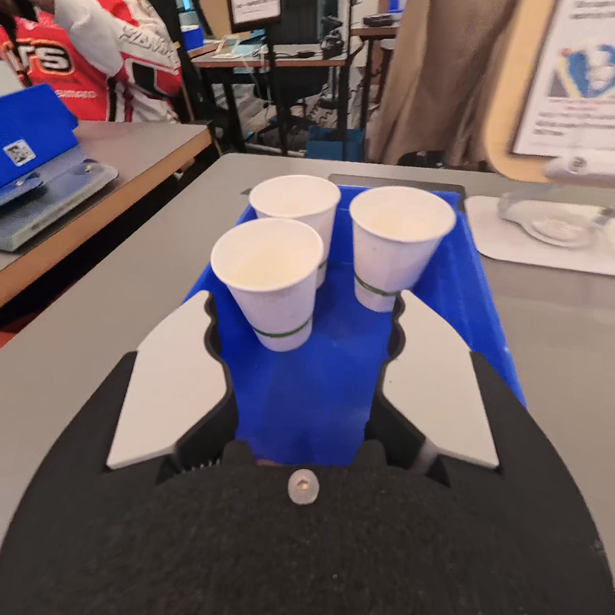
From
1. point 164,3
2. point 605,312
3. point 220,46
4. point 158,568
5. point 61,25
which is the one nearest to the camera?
point 158,568

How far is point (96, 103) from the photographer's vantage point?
2.509ft

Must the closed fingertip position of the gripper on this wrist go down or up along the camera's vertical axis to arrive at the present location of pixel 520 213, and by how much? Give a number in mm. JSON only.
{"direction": "up", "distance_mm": 137}

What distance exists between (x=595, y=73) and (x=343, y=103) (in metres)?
1.990

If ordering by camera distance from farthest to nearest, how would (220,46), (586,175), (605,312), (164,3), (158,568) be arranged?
(220,46) > (164,3) > (605,312) > (586,175) > (158,568)

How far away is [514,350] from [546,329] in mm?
53

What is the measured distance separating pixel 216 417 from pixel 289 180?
0.267 metres

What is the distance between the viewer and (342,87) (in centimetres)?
175.6

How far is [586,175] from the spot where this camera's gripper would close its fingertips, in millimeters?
287

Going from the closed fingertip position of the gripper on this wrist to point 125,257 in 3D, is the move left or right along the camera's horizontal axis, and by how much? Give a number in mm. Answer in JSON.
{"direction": "left", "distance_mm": 270}

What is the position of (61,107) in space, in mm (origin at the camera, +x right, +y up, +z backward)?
(-488, 398, -513)

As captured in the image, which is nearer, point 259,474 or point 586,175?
point 259,474

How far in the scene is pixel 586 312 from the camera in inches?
11.44

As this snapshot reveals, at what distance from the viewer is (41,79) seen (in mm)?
726

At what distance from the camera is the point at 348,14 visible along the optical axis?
130.1cm

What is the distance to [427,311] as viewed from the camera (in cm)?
10.5

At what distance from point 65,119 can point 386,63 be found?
1.771 metres

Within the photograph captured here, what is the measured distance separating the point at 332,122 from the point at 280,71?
30.89 inches

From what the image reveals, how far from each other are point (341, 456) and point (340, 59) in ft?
7.550

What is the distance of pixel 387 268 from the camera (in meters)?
0.238

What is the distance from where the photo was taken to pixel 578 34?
21.5 cm

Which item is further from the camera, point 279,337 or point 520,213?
point 520,213

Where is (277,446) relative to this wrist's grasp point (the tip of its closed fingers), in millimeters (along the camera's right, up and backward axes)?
(-24, -126, -73)

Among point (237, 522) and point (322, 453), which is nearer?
point (237, 522)

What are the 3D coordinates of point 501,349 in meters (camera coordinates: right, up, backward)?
(0.116, -0.025, -0.155)

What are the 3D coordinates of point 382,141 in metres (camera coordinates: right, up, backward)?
(0.415, 0.920, -1.432)

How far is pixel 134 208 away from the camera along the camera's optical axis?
495 millimetres
